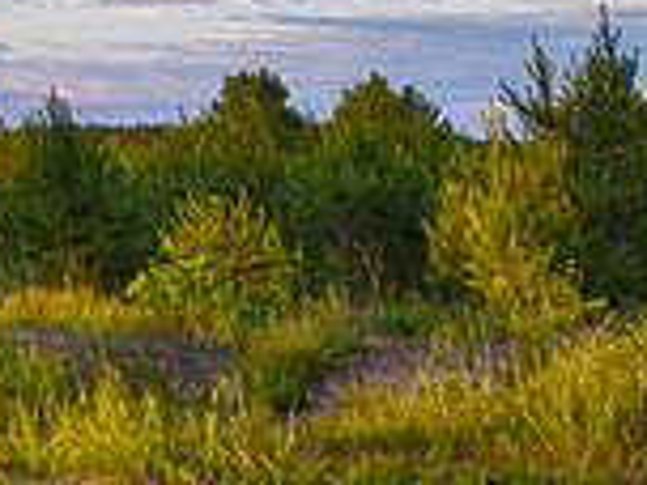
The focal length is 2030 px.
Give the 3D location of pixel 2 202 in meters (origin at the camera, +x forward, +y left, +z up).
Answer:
(33.31, 4.92, 0.68)

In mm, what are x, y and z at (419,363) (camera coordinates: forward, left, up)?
(16630, -826, -980)

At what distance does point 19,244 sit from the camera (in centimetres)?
3089

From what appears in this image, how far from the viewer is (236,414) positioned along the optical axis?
1494 cm

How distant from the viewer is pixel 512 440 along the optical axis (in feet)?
44.8

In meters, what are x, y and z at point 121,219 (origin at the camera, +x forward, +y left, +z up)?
(28.09, 2.60, 0.34)

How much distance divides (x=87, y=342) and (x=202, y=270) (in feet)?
5.60

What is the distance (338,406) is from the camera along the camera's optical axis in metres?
15.2

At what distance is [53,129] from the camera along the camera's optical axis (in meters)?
28.6

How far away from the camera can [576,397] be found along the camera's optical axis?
13783 millimetres

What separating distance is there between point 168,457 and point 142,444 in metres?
0.27

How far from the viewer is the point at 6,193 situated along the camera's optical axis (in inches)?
1272

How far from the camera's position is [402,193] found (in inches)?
982

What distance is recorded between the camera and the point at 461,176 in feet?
78.0

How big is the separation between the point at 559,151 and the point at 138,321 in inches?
189
